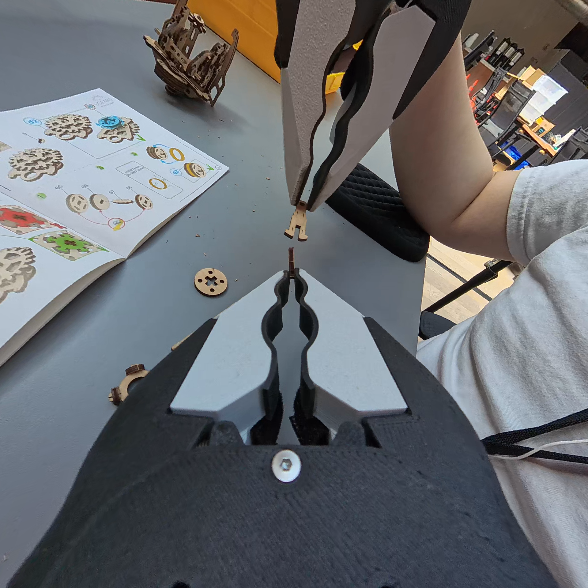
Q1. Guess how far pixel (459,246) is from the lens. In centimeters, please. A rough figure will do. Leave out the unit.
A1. 33

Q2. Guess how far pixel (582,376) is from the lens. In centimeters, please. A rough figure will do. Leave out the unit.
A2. 17

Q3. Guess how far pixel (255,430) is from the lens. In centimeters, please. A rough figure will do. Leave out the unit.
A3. 15

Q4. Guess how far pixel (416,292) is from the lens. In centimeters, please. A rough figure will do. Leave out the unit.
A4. 30

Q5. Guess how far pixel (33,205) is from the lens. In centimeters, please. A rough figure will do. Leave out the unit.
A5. 16

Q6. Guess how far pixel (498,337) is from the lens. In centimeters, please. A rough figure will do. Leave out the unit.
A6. 23

